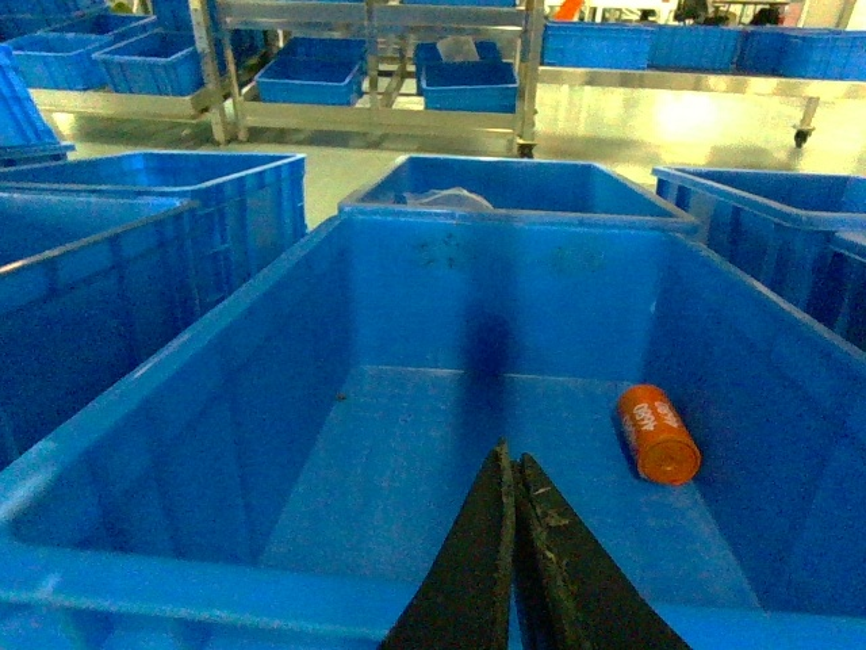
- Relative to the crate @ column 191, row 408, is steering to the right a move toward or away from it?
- Away from.
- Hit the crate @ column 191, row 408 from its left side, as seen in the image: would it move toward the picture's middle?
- Yes.
